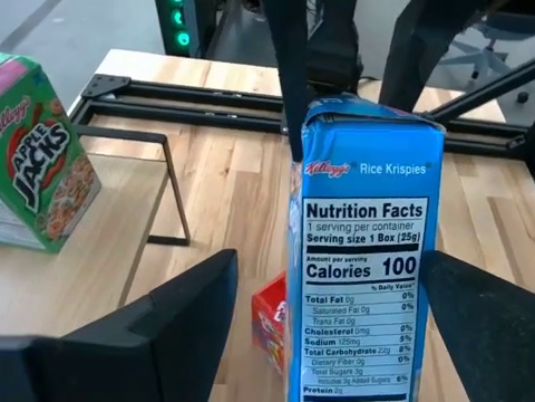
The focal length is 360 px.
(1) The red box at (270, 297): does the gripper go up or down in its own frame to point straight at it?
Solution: Shift down.
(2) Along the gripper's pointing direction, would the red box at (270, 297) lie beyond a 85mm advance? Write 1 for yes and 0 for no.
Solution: 1
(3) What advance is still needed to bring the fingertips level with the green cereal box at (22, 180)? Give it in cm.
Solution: Roughly 12.0cm ahead of the tips.
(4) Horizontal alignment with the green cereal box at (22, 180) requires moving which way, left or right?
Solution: From what I can see, left.
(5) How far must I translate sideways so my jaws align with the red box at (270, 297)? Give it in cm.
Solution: 3.7cm left.
